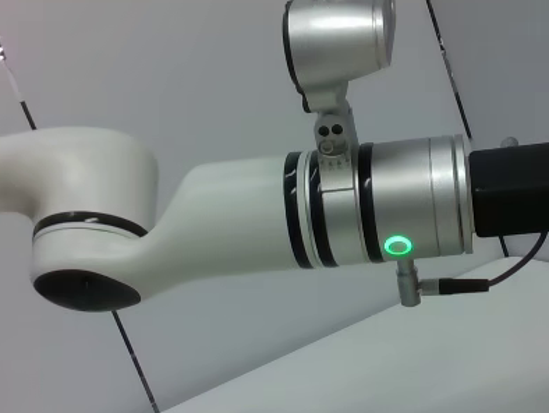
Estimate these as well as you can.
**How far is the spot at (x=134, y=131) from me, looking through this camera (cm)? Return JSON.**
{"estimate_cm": 79.7}

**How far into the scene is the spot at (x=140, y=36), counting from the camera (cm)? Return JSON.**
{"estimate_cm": 78.8}

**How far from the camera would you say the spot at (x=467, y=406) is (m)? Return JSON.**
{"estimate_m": 0.588}

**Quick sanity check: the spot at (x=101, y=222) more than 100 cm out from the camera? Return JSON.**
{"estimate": false}

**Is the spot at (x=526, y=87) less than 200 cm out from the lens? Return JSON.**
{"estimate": true}

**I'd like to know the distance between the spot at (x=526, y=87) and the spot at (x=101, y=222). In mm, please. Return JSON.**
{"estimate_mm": 465}

